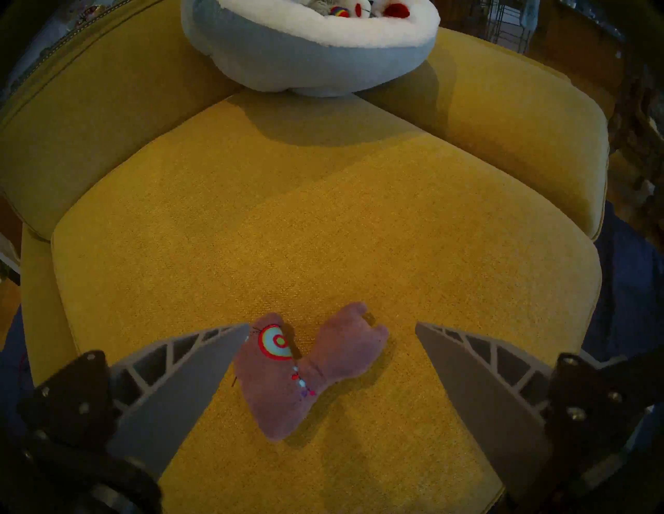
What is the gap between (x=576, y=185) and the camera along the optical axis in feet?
1.070

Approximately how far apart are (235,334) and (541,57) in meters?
4.314

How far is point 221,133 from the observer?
35.7 cm

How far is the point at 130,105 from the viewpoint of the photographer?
36.7 cm

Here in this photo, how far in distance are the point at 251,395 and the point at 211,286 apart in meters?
0.121

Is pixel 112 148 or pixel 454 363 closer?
pixel 454 363

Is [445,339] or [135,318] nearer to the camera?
[445,339]

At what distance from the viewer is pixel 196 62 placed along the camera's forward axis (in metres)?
0.403

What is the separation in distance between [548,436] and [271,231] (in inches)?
10.23

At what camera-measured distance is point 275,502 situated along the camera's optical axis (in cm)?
15.7

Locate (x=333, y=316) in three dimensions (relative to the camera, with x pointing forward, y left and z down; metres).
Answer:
(0.196, -0.002, 0.047)

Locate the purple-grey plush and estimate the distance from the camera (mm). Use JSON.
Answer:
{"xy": [305, 373], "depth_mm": 168}

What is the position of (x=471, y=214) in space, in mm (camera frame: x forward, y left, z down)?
(275, -158, -48)

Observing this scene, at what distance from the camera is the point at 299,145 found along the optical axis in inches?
13.16

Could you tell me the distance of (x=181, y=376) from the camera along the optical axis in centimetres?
6.7

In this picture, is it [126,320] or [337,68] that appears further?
[337,68]

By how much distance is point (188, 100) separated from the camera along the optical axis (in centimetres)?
42.1

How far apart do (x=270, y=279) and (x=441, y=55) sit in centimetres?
61.0
